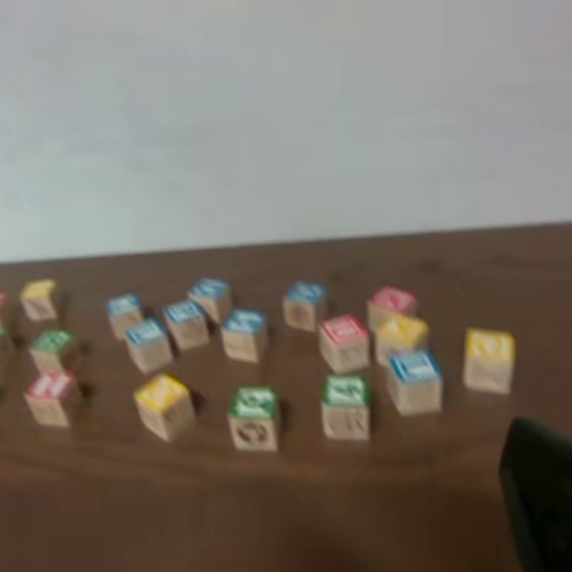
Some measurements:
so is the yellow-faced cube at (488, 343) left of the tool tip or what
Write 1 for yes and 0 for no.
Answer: 0
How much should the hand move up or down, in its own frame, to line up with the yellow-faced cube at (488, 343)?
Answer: Move 12.3 centimeters down.
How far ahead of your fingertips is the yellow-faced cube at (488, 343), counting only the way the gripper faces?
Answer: Around 25.0 centimeters forward.
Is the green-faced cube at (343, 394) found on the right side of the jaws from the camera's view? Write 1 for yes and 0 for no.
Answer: 1
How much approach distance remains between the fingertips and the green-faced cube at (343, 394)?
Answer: About 21.9 centimeters along the axis.
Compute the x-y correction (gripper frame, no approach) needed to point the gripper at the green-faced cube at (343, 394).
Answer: Shift 7.5 centimeters right and 14.5 centimeters down.
